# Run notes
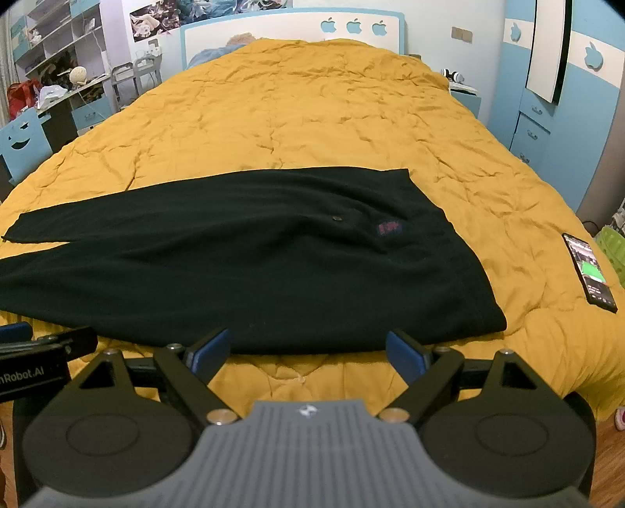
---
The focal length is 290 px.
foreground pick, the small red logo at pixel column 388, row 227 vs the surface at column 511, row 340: the surface at column 511, row 340
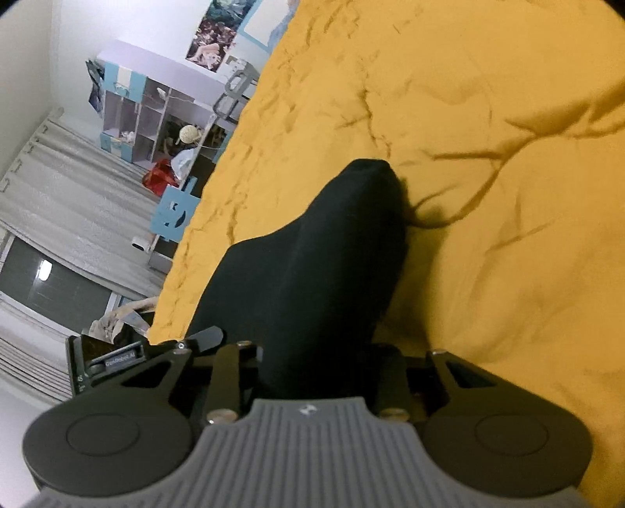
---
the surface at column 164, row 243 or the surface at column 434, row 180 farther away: the surface at column 164, row 243
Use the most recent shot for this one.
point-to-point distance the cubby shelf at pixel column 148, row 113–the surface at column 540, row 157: 2.74 metres
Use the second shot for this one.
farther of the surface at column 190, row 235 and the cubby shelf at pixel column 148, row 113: the cubby shelf at pixel column 148, row 113
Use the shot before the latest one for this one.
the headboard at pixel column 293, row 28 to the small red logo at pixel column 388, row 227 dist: 1.94 metres
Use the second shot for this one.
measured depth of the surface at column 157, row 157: 2.67 metres
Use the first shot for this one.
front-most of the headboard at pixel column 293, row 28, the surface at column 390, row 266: the surface at column 390, row 266
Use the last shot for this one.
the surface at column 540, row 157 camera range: 0.10 metres
